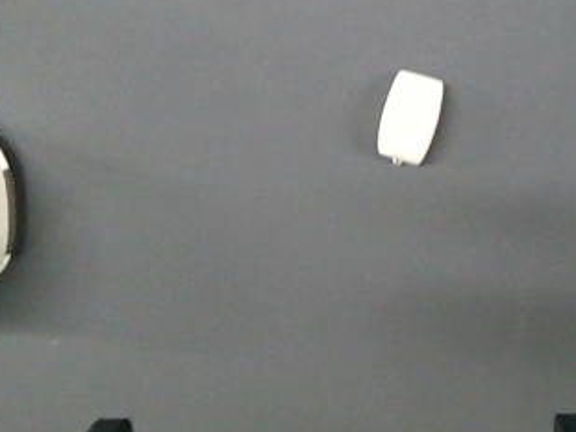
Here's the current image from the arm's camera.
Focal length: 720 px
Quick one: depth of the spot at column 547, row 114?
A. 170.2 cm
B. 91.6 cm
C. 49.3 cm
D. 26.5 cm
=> C
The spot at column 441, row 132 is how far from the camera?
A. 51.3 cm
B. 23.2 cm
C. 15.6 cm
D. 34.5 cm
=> A
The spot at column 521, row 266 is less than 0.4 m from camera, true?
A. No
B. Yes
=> A
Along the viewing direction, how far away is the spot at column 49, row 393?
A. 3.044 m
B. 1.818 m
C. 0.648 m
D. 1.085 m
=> C
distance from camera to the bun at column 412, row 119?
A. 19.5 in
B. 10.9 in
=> A
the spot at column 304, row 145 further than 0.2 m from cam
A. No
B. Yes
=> B
